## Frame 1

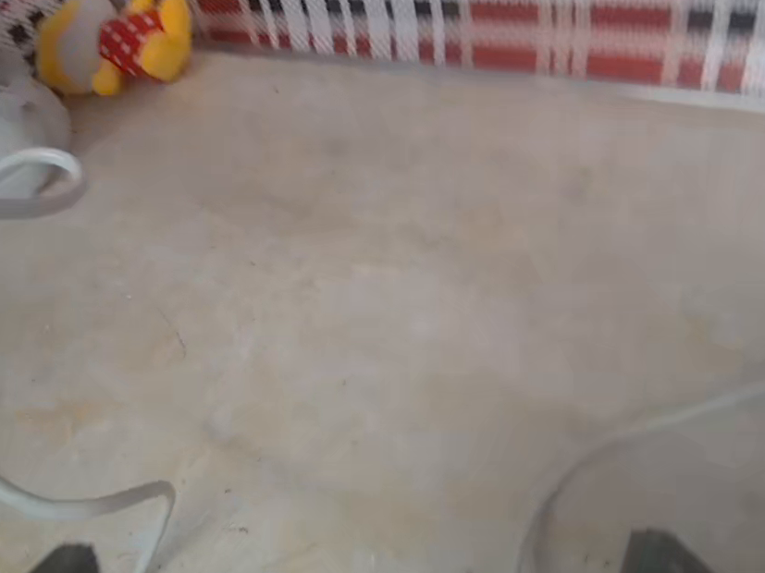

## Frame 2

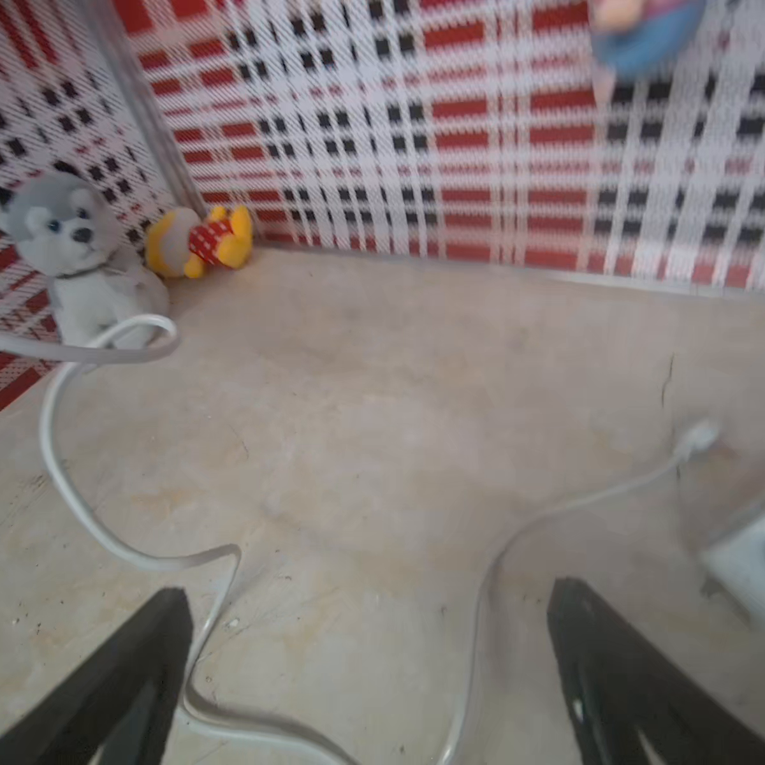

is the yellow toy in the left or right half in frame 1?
left
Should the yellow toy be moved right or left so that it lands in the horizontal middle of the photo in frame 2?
right
